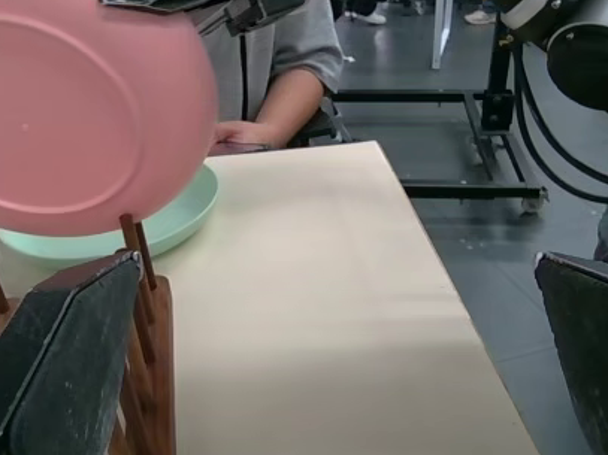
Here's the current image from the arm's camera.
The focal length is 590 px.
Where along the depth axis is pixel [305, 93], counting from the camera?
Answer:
Estimated at 945 millimetres.
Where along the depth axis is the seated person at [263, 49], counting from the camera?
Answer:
Estimated at 930 millimetres.
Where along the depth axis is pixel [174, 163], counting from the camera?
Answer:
Estimated at 317 millimetres.
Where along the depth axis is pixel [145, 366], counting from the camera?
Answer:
Estimated at 340 millimetres.
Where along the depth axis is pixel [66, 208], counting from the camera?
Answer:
Estimated at 329 millimetres.
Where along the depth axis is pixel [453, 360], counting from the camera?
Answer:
Estimated at 360 millimetres.
